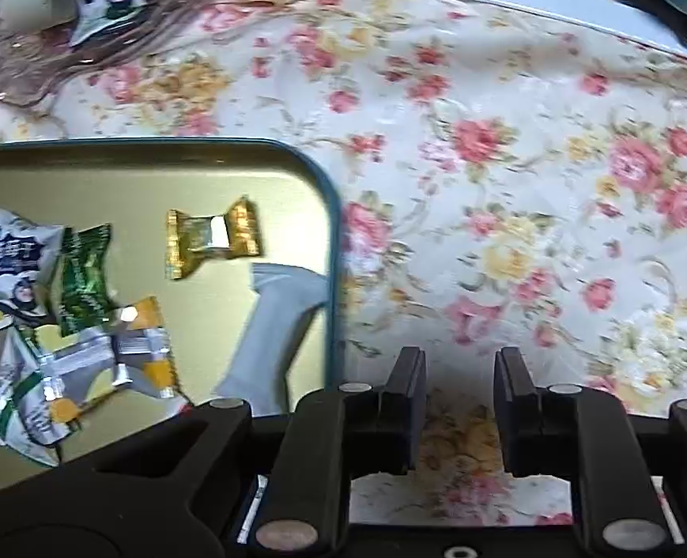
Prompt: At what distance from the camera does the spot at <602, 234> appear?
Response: 25 centimeters.

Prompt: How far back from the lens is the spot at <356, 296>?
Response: 27 centimeters.

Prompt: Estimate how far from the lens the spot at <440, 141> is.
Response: 27 centimeters.

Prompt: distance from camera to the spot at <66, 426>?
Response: 28 centimeters.

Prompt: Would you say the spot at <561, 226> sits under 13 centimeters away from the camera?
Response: No.

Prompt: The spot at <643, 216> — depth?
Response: 25 centimeters.

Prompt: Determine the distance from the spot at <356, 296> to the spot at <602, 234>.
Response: 12 centimeters.

